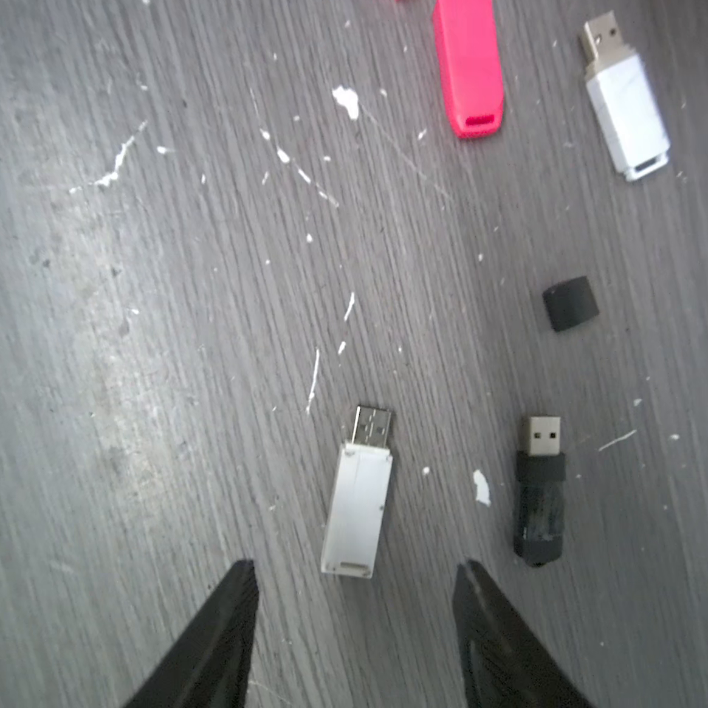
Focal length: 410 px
Query: Would a robot that believes the red drive at (464, 10) is further right than the white USB drive at (618, 89) in this view be mistaken?
a: no
b: yes
Result: b
Query: Gripper's trailing side when heading for the white USB drive at (618, 89), camera view: right or left?
a: left
b: right
Result: a
